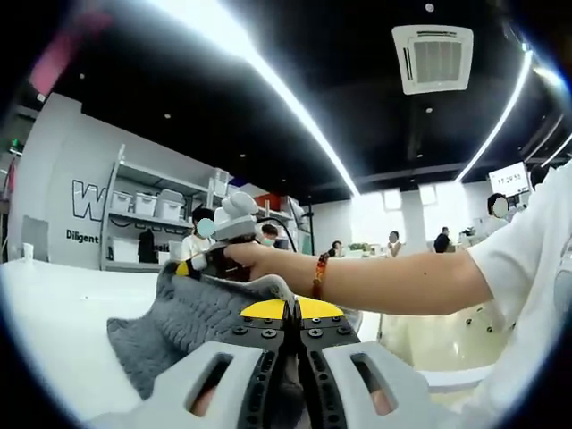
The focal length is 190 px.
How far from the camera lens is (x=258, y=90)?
2.019 m

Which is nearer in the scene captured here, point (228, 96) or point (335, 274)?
point (335, 274)

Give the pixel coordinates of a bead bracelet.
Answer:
(317, 273)

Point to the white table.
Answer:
[54,313]

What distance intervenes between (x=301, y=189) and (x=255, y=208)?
509.0 cm

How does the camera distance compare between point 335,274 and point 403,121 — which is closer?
point 335,274

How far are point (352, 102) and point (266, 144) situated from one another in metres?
1.668

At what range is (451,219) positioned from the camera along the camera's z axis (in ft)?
13.603

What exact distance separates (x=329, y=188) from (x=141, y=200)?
187.08 inches

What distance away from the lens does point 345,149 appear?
3562 mm

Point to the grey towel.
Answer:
(174, 317)

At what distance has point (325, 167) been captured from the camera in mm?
4225

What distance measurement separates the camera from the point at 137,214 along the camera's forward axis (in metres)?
1.631

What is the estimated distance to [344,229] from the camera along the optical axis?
559.2 cm

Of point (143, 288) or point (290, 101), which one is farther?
point (290, 101)

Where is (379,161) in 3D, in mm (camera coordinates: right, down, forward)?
(2102, -1229, 3938)

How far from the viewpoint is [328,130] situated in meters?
2.957

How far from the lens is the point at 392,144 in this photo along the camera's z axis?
3.223 meters

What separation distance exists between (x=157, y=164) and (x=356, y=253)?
3.888 m

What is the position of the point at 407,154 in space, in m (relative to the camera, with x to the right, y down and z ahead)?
(2.677, -1.349, 3.503)
